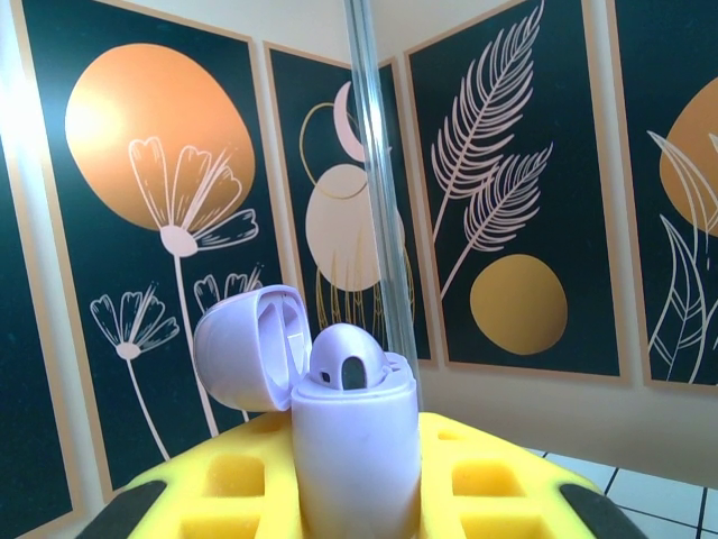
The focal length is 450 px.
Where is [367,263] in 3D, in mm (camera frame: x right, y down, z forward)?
(22, -18, 915)

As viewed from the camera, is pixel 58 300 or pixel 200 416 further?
pixel 200 416

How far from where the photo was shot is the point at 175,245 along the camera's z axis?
619mm

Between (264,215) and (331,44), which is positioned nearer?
(264,215)

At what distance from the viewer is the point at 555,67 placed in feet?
2.243

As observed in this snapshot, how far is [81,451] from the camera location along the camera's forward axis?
52.0 cm

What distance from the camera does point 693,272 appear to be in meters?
0.609

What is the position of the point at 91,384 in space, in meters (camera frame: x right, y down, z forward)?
(-0.321, 0.136, 0.532)

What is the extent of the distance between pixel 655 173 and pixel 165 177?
0.687 metres

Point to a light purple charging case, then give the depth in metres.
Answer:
(357, 448), 0.063 metres

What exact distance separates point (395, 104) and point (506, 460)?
2.956 ft

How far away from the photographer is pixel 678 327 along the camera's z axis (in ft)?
2.066

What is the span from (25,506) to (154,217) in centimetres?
36.1

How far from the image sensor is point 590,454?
73.0 cm

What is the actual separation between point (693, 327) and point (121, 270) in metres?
0.781

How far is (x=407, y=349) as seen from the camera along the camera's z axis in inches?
37.26

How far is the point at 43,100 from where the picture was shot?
0.511 m

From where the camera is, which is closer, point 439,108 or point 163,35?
point 163,35
